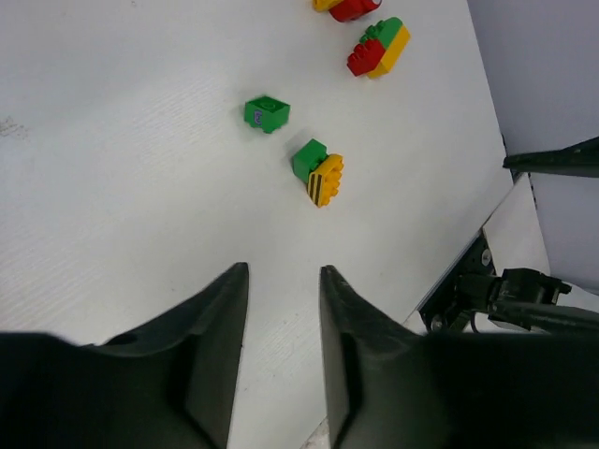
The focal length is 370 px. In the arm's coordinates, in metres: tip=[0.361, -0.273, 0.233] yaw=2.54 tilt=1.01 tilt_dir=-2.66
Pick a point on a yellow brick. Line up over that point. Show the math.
Yellow brick: pixel (386, 65)
Where the gripper would land: (147, 242)
Error right in the image ≈ 0.253 m
Error up in the image ≈ 0.198 m
Image right, in the arm's axes = (cos(yaw), sin(yaw)) = (cos(2.54), sin(2.54)) = (-0.824, 0.566)
Image up, in the arm's axes = (-sin(yaw), cos(yaw)) = (-0.566, -0.824)
Move = error right * image right + error up * image up = 0.253 * (-0.824, 0.566) + 0.198 * (-0.566, -0.824) = (-0.321, -0.020) m
Target = tip + move = (0.361, -0.273) + (-0.321, -0.020) = (0.040, -0.293) m
Length of the move = sqrt((-0.321)^2 + (-0.020)^2) = 0.322 m
Already lined up (within 0.02 m)? 0.322 >= 0.02, so no
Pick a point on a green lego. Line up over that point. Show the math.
Green lego: pixel (267, 112)
Where the gripper would land: (147, 242)
Error right in the image ≈ 0.097 m
Error up in the image ≈ 0.119 m
Image right, in the arm's axes = (cos(yaw), sin(yaw)) = (cos(2.54), sin(2.54)) = (-0.824, 0.566)
Image up, in the arm's axes = (-sin(yaw), cos(yaw)) = (-0.566, -0.824)
Move = error right * image right + error up * image up = 0.097 * (-0.824, 0.566) + 0.119 * (-0.566, -0.824) = (-0.147, -0.043) m
Target = tip + move = (0.361, -0.273) + (-0.147, -0.043) = (0.214, -0.316) m
Length of the move = sqrt((-0.147)^2 + (-0.043)^2) = 0.153 m
Already lined up (within 0.02 m)? 0.153 >= 0.02, so no
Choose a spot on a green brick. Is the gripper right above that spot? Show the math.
Green brick: pixel (311, 156)
Where the gripper would land: (147, 242)
Error right in the image ≈ 0.149 m
Error up in the image ≈ 0.084 m
Image right, in the arm's axes = (cos(yaw), sin(yaw)) = (cos(2.54), sin(2.54)) = (-0.824, 0.566)
Image up, in the arm's axes = (-sin(yaw), cos(yaw)) = (-0.566, -0.824)
Move = error right * image right + error up * image up = 0.149 * (-0.824, 0.566) + 0.084 * (-0.566, -0.824) = (-0.170, 0.015) m
Target = tip + move = (0.361, -0.273) + (-0.170, 0.015) = (0.191, -0.258) m
Length of the move = sqrt((-0.170)^2 + 0.015^2) = 0.171 m
Lined up (within 0.02 m)? 0.171 >= 0.02, so no
